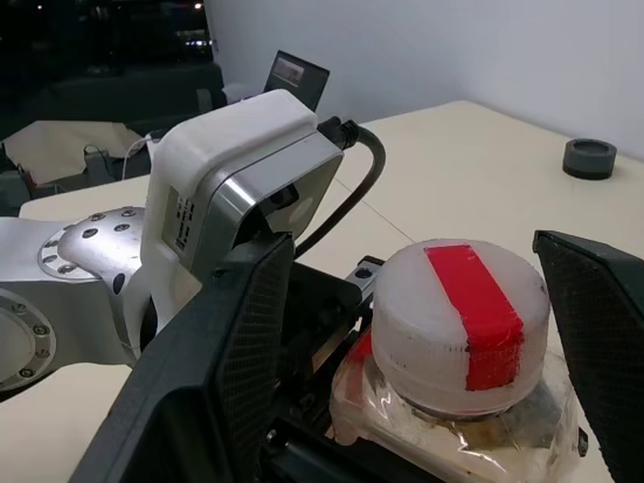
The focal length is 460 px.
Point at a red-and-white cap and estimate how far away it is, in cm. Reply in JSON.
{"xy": [461, 306], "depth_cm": 8.5}
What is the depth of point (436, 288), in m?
0.090
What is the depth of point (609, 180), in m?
0.556
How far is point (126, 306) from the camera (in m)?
0.167
